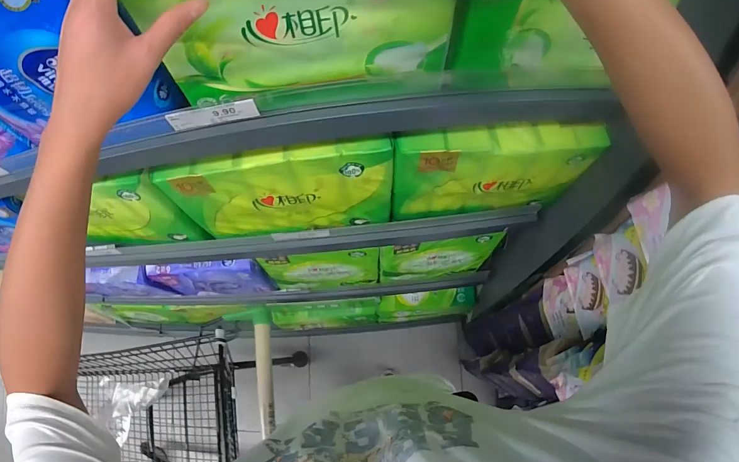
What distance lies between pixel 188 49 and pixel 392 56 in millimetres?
181

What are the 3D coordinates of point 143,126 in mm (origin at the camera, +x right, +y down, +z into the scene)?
(-244, -116, 360)

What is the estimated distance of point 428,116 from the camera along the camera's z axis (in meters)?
0.439

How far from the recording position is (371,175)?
1.689 ft

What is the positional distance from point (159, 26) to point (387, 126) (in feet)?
0.973

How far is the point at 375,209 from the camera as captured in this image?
629 mm

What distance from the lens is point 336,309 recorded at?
1236 mm

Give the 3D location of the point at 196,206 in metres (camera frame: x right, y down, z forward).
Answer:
(-0.259, -0.037, 0.541)

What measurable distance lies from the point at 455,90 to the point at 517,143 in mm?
130

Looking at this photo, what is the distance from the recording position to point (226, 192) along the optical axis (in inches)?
20.19

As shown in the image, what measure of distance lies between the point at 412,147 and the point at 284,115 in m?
0.162

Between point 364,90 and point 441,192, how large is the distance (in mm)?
246

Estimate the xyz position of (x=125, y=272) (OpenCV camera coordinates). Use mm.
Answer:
(-584, 110, 801)

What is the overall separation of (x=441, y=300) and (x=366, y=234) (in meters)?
0.608

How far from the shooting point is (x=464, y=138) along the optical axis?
1.543 ft

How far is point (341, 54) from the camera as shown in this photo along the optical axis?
31.5 cm

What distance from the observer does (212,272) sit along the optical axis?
813mm

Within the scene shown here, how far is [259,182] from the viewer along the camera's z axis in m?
0.503
